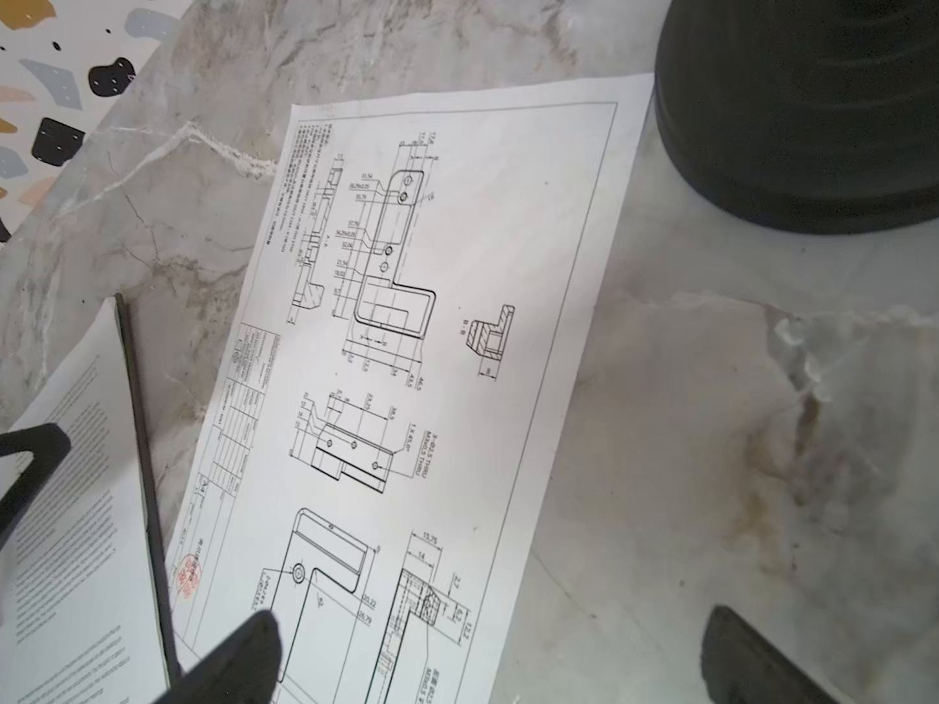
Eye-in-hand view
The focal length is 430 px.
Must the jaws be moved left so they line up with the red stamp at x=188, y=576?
yes

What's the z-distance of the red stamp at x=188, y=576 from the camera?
approx. 237 mm

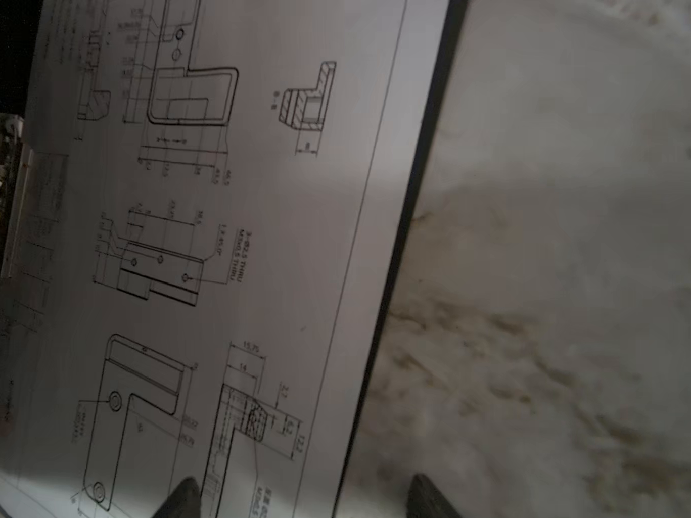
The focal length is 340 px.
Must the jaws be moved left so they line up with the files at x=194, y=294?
yes

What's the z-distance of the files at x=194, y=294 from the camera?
approx. 131 mm

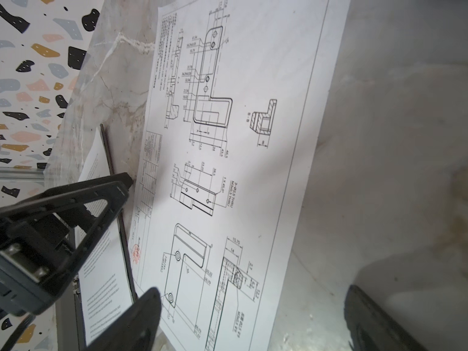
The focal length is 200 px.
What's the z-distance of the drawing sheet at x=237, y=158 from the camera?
approx. 143 mm

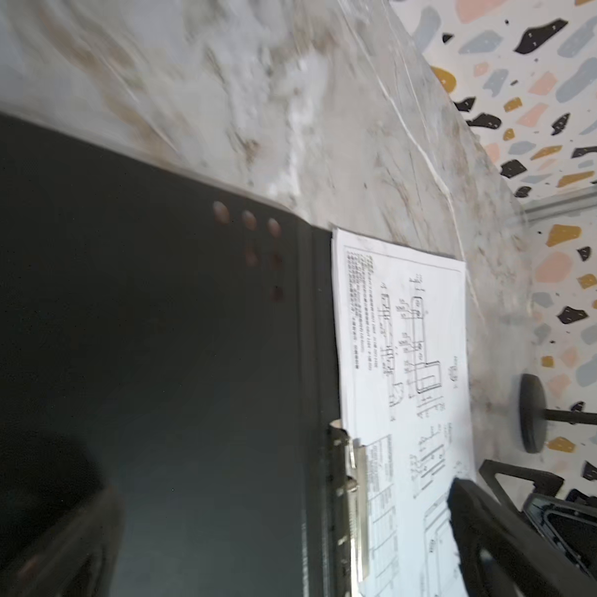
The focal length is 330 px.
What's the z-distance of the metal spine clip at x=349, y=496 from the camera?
approx. 191 mm

